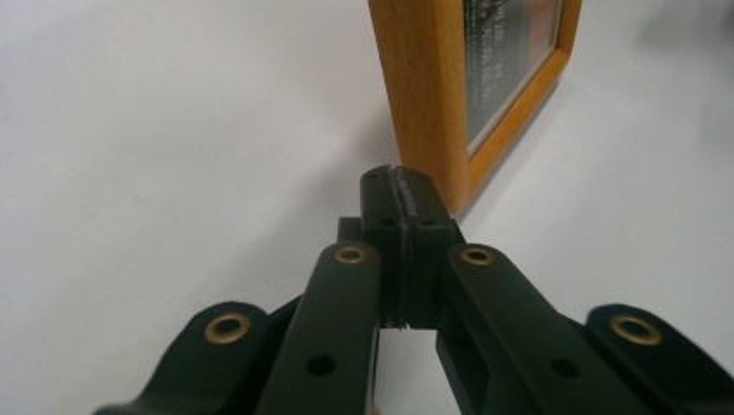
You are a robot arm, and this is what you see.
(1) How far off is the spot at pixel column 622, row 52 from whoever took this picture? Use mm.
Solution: 213 millimeters.
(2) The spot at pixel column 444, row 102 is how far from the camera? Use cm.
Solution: 9.1 centimeters.
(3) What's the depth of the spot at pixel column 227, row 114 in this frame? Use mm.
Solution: 159 millimeters.
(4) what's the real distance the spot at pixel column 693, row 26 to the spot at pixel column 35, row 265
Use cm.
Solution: 36.0 centimeters.
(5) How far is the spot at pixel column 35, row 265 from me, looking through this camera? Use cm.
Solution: 11.9 centimeters.
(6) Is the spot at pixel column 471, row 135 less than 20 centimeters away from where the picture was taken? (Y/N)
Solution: Y.
